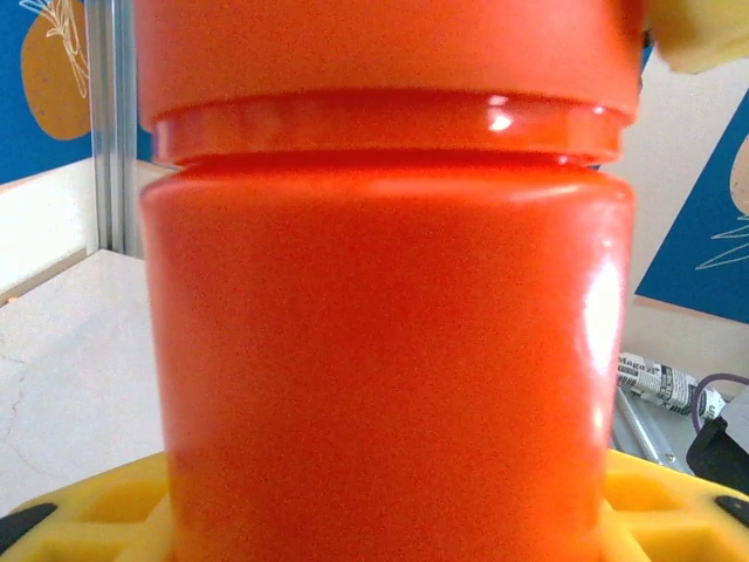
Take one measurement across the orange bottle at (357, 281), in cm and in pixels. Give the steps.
Real size ≈ 5.5 cm
Edges: (149, 281), (626, 281)
Apparent size = 626 - 149 = 477 px
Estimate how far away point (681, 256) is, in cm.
62.9
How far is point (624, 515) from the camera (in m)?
0.062
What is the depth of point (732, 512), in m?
0.063
